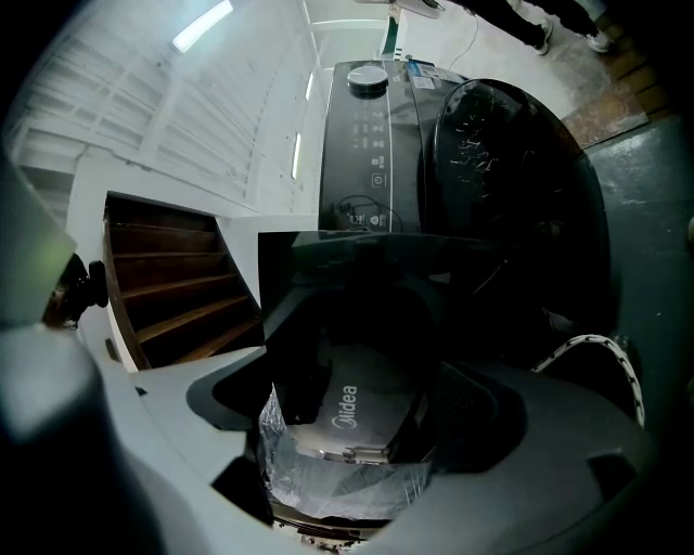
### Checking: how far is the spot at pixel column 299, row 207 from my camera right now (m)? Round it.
4.07 m

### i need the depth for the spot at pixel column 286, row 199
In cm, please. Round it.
342 cm

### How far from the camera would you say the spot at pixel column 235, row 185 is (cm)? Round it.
191 cm

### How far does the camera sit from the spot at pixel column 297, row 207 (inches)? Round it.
157 in

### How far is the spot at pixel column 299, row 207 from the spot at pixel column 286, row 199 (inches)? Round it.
26 in

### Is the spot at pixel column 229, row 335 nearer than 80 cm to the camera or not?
no

